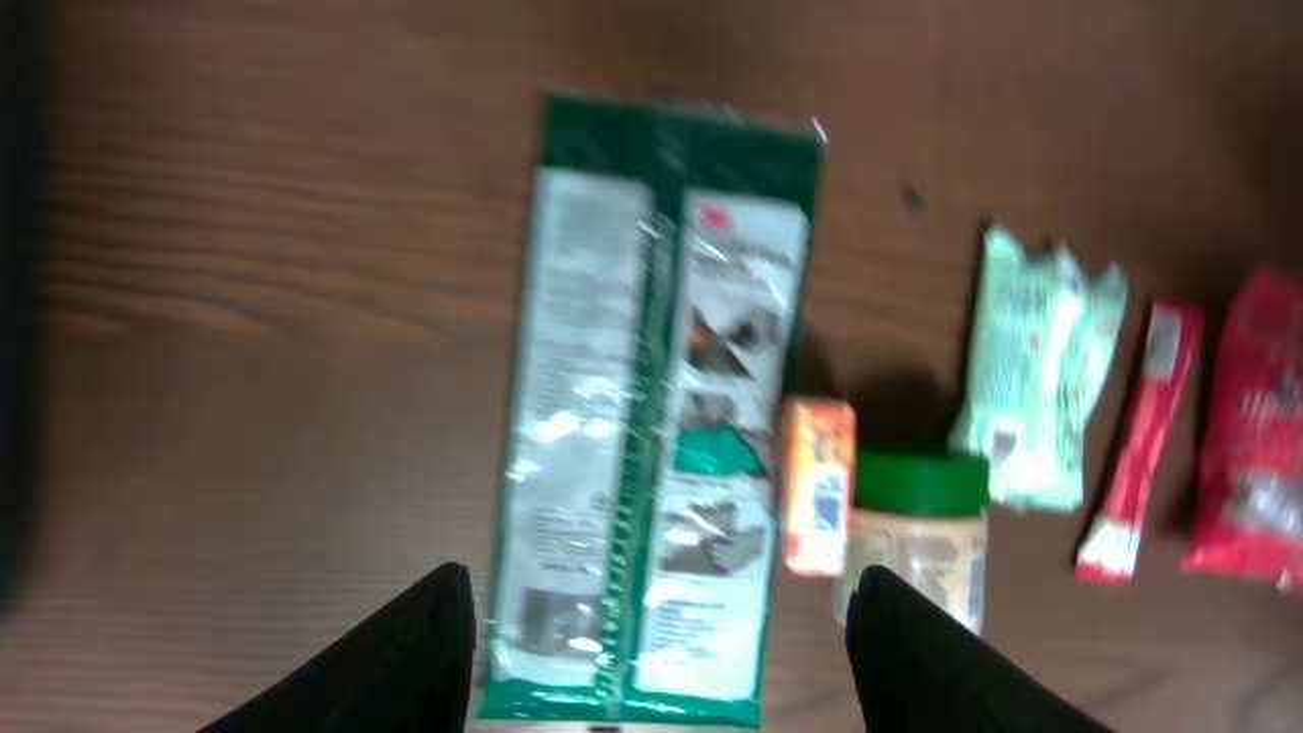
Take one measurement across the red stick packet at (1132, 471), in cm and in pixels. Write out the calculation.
Actual size ≈ 15.7 cm
Endpoints: (1100, 581), (1183, 304)
Apparent size = √((1183 - 1100)² + (581 - 304)²) = 289 px
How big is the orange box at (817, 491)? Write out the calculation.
Actual size ≈ 7.6 cm
Endpoints: (817, 400), (817, 575)
Apparent size = 575 - 400 = 175 px
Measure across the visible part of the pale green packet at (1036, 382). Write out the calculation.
Actual size ≈ 13.7 cm
Endpoints: (1015, 508), (1059, 247)
Apparent size = √((1059 - 1015)² + (508 - 247)²) = 265 px
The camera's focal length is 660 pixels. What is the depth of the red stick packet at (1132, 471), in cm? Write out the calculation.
Distance from the camera = focal length · actual size / apparent size = 660 · 15.7 / 289 = 35.9 cm
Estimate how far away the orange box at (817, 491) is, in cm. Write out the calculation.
Distance from the camera = focal length · actual size / apparent size = 660 · 7.6 / 175 = 28.7 cm
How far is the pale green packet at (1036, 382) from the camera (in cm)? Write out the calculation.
Distance from the camera = focal length · actual size / apparent size = 660 · 13.7 / 265 = 34.1 cm
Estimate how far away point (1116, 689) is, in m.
0.365
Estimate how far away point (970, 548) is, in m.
0.281
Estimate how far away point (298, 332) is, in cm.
30.4
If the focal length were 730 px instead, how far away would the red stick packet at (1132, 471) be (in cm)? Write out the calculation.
Distance from the camera = focal length · actual size / apparent size = 730 · 15.7 / 289 = 39.7 cm
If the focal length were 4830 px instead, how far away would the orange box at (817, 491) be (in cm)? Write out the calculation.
Distance from the camera = focal length · actual size / apparent size = 4830 · 7.6 / 175 = 209.8 cm
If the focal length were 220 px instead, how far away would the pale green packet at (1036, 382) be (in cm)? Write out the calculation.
Distance from the camera = focal length · actual size / apparent size = 220 · 13.7 / 265 = 11.4 cm
